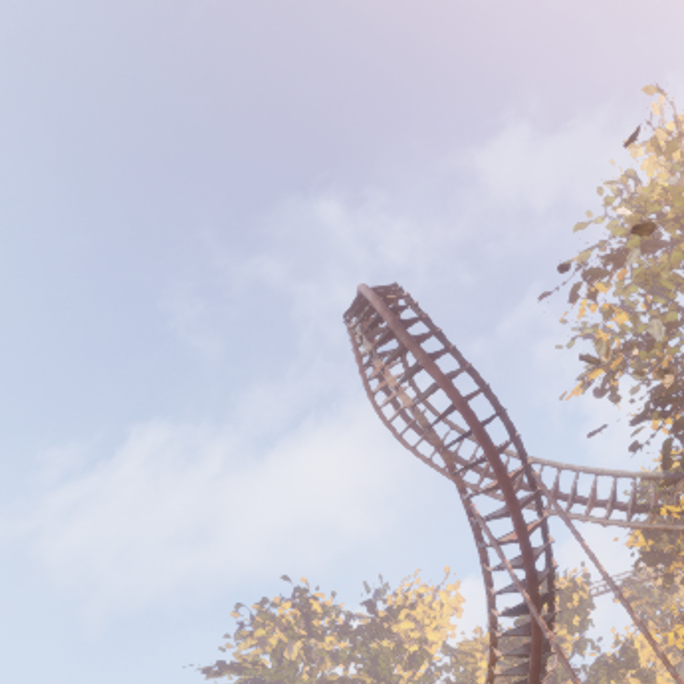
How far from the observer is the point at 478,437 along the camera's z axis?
1750 centimetres

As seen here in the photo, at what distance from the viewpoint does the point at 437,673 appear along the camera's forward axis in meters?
72.7

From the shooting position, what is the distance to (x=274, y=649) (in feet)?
245

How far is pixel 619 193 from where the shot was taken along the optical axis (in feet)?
76.8

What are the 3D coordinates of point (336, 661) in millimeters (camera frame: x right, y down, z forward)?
(54, 33125, 69475)

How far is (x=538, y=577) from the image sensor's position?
18808mm

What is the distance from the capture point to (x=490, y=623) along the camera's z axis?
19.6 m

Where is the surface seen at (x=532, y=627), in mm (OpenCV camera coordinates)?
(5840, 8563, 18977)

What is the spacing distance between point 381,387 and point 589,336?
10007 millimetres

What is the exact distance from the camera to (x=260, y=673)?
75667mm

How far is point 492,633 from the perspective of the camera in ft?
65.1

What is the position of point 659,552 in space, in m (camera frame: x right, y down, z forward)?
(20.14, 13.26, 38.19)

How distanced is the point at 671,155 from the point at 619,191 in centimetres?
294

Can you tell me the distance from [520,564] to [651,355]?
10.5 meters

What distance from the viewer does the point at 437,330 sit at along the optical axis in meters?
19.7

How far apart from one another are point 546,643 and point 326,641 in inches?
2496

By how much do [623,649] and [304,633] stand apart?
39960 millimetres
